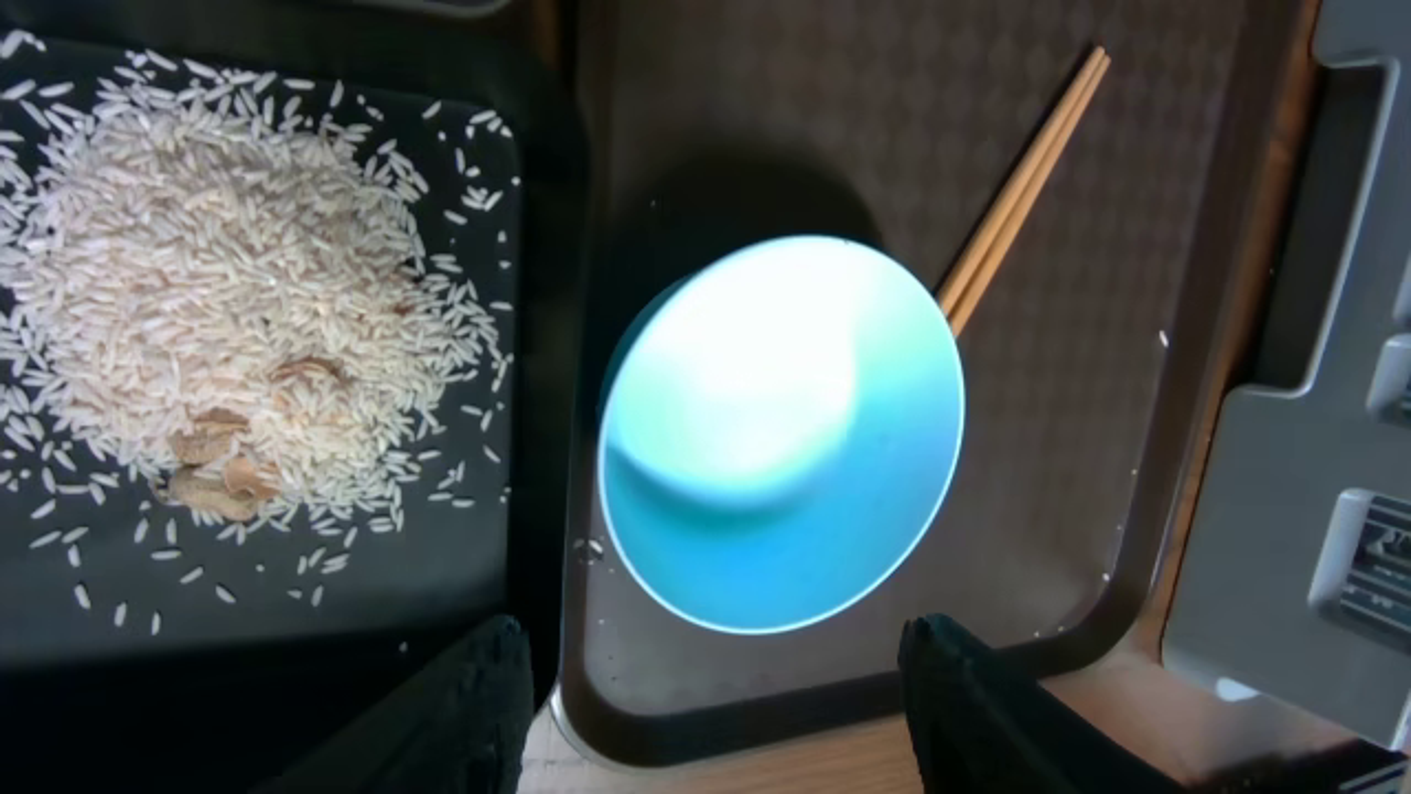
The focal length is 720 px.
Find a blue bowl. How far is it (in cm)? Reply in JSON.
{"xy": [785, 406], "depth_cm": 25.3}
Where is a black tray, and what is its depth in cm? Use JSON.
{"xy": [192, 720], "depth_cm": 19.5}
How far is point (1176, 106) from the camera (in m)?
0.298
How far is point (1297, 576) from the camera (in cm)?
33.8
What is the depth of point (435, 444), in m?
0.213
